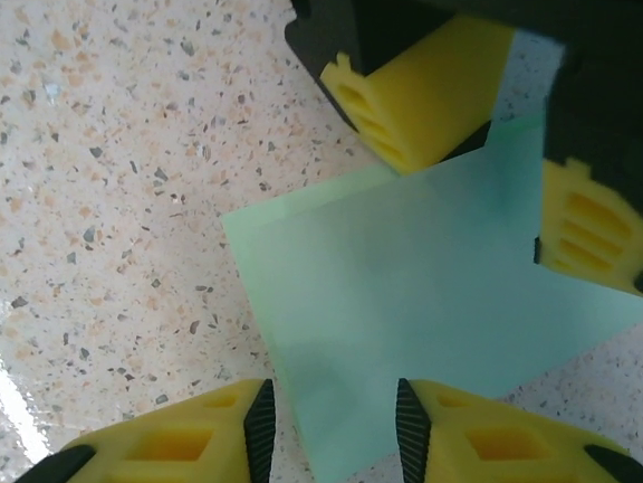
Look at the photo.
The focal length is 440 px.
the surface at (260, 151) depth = 5.3 inches
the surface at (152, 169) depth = 5.0 inches
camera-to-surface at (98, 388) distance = 4.9 inches
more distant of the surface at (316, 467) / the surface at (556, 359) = the surface at (556, 359)
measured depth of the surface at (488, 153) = 6.2 inches
